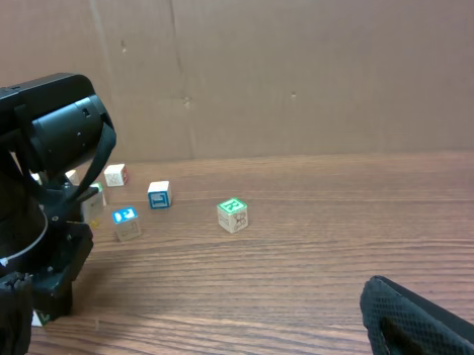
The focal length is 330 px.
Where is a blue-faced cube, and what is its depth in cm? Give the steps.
Location: (160, 198)
Opposite edges: (158, 182), (161, 207)
Span in the image = sqrt((161 - 158)^2 + (207 - 182)^2) = 25 px
True span: about 3.8 cm
Depth = focal length * true span / span in the image = 330 * 3.8 / 25 = 50.2 cm
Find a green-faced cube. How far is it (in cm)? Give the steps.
Location: (232, 208)
Opposite edges: (230, 199), (234, 231)
Span in the image = sqrt((234 - 230)^2 + (231 - 199)^2) = 32 px
True span: about 4.1 cm
Depth = focal length * true span / span in the image = 330 * 4.1 / 32 = 42.3 cm
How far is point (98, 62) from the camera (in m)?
0.605
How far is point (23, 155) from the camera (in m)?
0.223
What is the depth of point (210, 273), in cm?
36.3
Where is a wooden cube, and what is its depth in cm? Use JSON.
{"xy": [114, 171], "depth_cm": 57.5}
